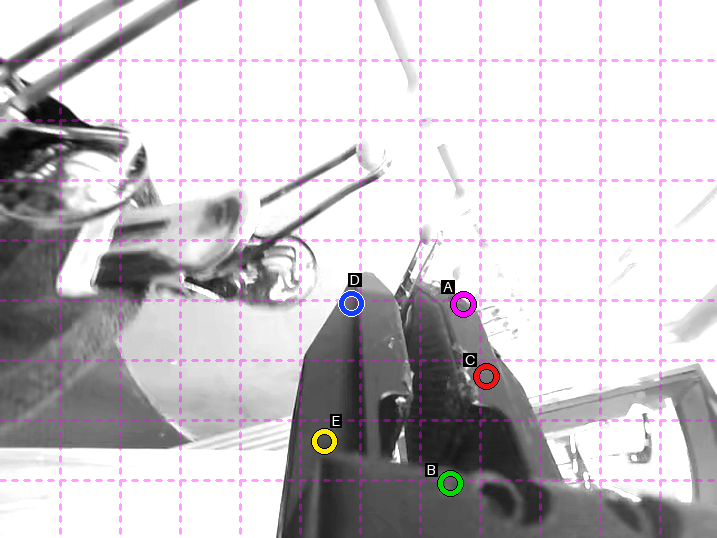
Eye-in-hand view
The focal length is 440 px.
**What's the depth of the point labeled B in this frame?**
The depth is 4.9 cm.

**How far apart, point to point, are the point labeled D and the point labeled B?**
Close to 3.8 cm.

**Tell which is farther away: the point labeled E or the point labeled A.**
I think the point labeled A.

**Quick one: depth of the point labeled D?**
Roughly 8.0 cm.

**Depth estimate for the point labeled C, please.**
The depth is 6.8 cm.

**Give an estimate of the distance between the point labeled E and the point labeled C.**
That's roughly 2.6 cm.

